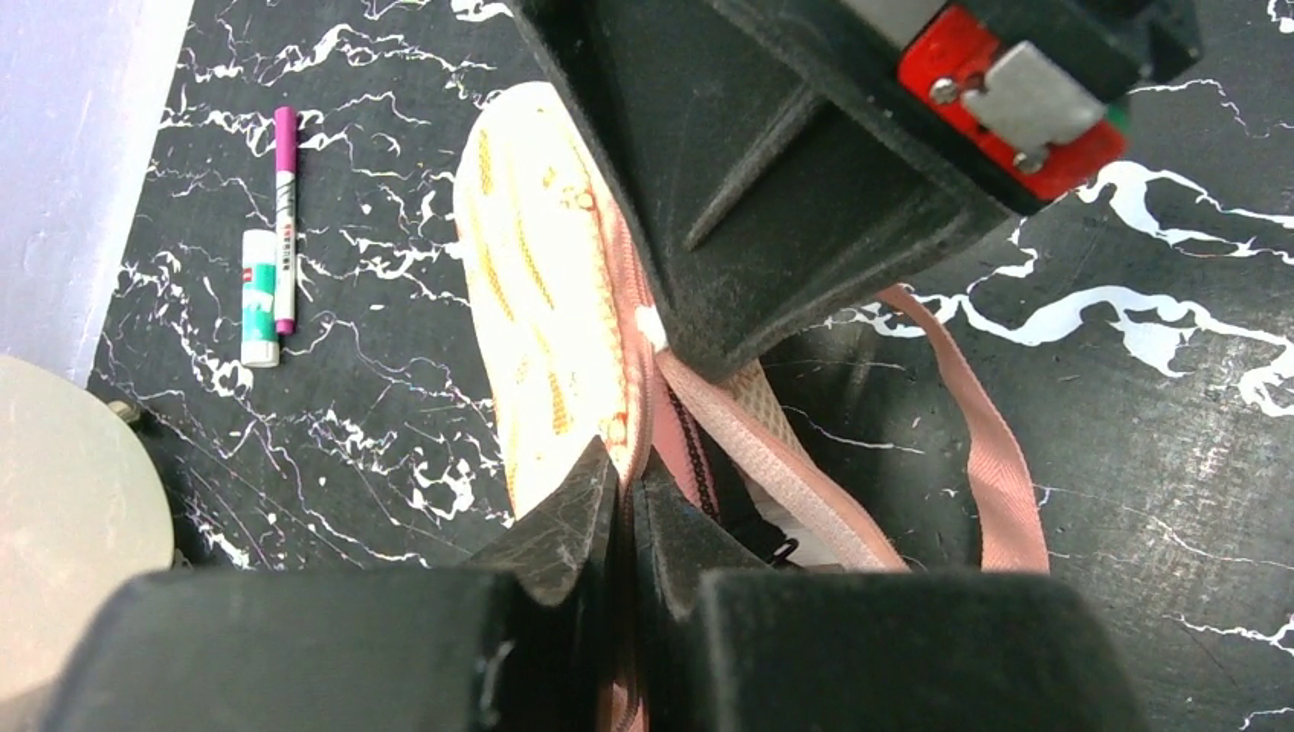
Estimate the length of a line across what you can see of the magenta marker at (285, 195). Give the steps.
Actual size ~ 14.2 cm
Edge pixels: (284, 333), (286, 107)
Size in the image = sqrt((286 - 284)**2 + (333 - 107)**2) = 226 px
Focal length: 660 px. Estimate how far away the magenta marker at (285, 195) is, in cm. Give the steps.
Depth = focal length * actual size / size in the image = 660 * 14.2 / 226 = 41.5 cm
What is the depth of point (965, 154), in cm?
6.2
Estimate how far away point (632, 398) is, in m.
0.13
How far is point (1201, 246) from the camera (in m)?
0.20
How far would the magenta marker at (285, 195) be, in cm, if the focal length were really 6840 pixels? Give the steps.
Depth = focal length * actual size / size in the image = 6840 * 14.2 / 226 = 429.8 cm
